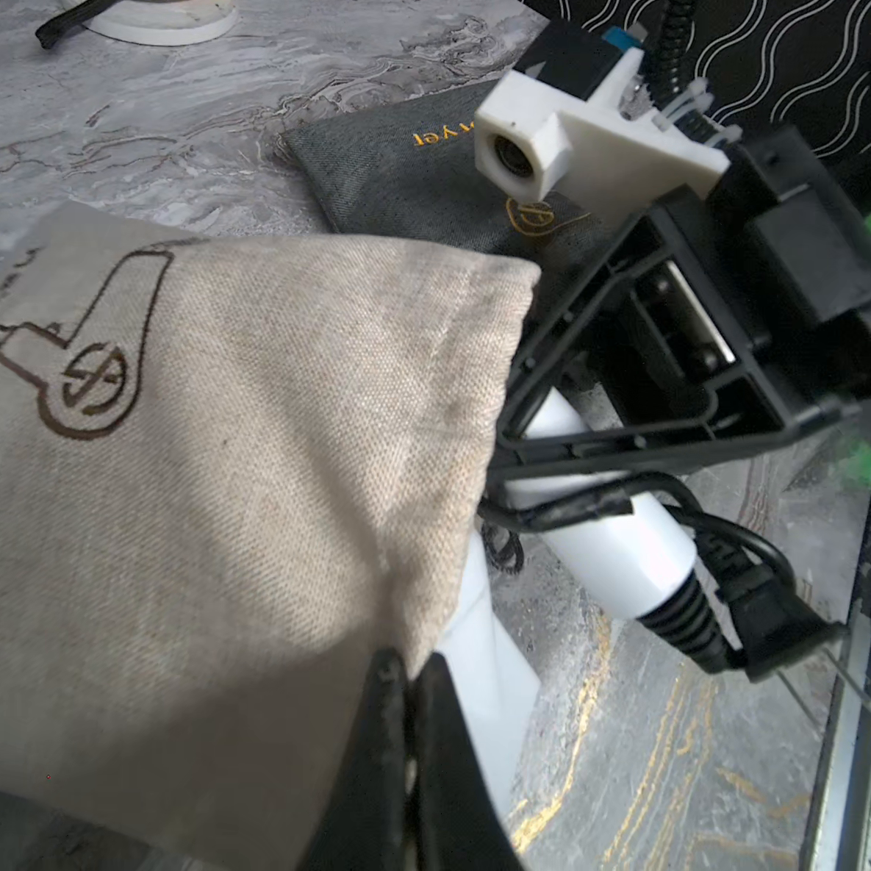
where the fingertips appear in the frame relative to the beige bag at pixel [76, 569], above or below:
Below.
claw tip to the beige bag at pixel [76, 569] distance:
8.5 centimeters.
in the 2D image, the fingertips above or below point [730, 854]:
Above.
